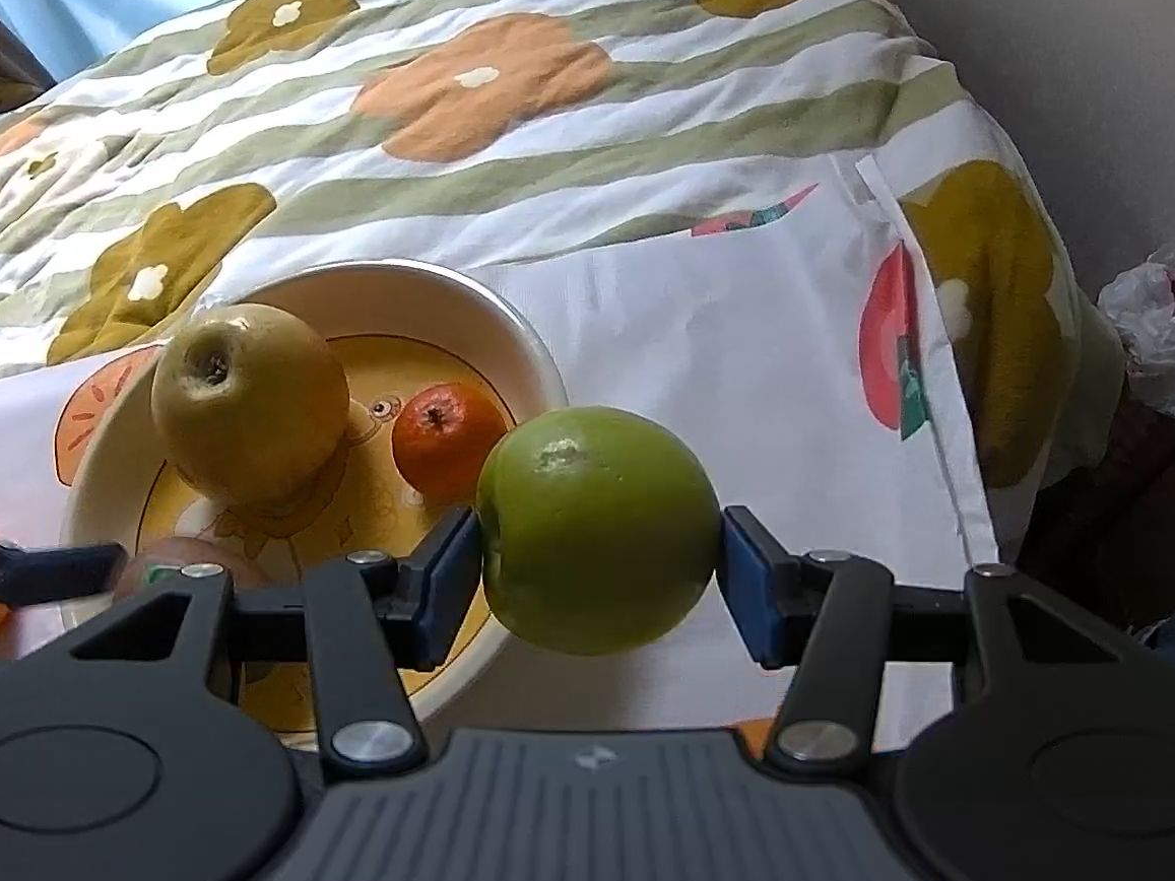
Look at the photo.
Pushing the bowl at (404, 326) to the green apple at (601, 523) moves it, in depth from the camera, closer
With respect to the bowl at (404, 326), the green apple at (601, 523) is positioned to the right in the frame.
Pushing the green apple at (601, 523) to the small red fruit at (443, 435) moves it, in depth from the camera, farther
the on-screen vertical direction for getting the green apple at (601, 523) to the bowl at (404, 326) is up
